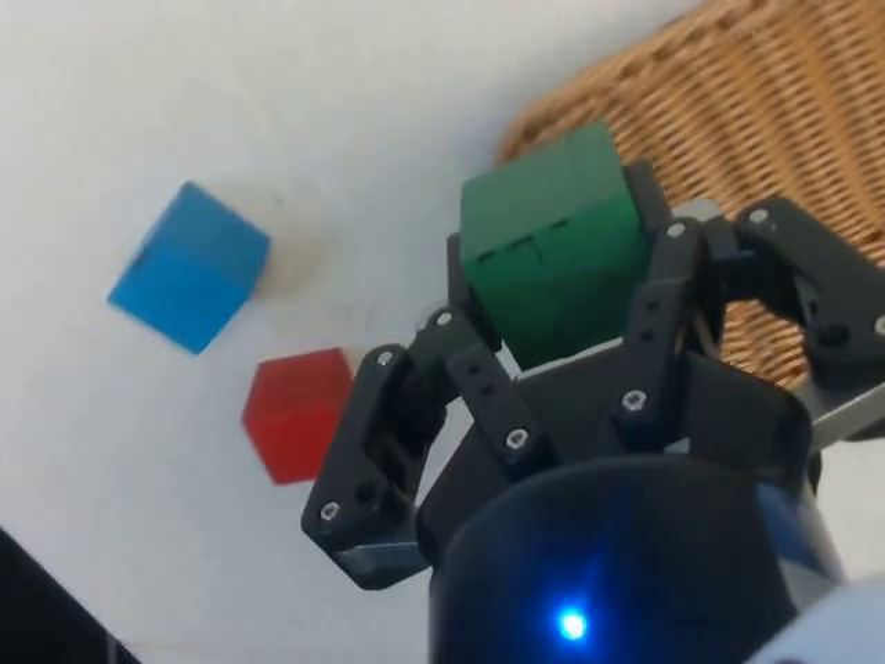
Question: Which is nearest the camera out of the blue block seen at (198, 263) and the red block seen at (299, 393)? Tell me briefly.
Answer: Should be the blue block.

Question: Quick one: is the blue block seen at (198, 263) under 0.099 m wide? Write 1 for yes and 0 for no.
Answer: 1

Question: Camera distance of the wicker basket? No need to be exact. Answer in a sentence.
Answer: It's about 0.36 m away.

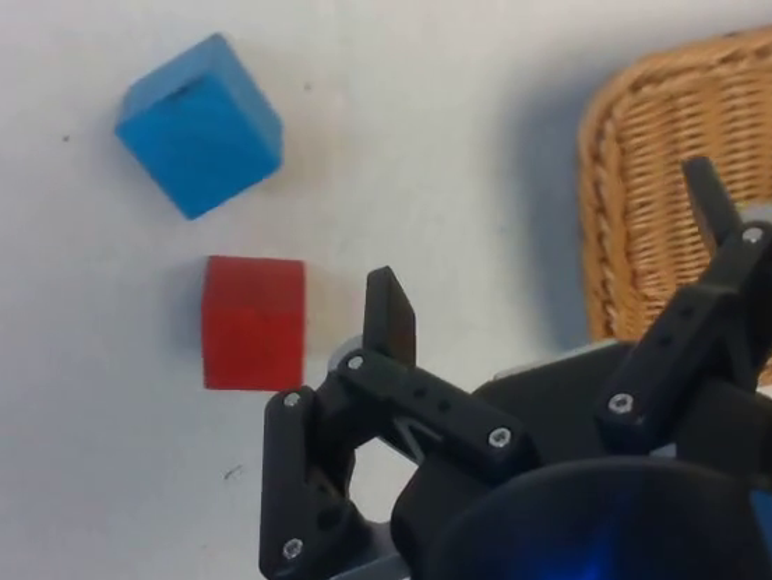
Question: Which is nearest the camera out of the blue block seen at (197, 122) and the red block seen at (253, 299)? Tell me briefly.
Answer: Should be the blue block.

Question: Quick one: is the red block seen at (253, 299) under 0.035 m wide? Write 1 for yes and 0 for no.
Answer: 0

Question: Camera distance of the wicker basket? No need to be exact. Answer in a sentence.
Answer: It's about 0.40 m away.

